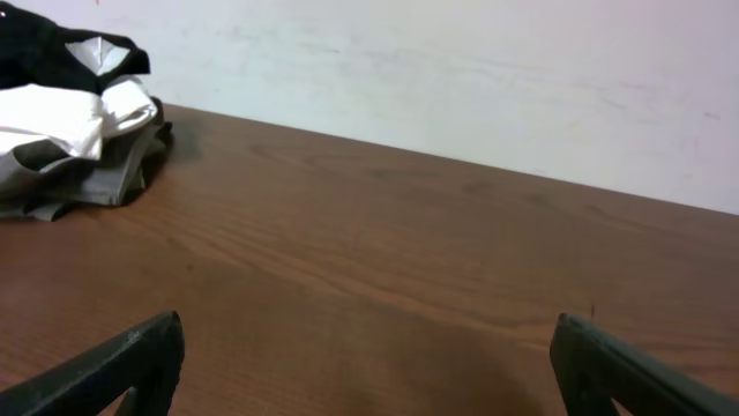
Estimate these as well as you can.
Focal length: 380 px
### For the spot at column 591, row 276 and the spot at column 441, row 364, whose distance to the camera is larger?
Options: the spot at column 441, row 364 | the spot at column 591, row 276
the spot at column 591, row 276

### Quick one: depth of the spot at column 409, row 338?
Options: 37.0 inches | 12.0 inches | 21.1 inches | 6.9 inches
12.0 inches

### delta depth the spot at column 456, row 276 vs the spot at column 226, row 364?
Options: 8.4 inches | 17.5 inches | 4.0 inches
4.0 inches

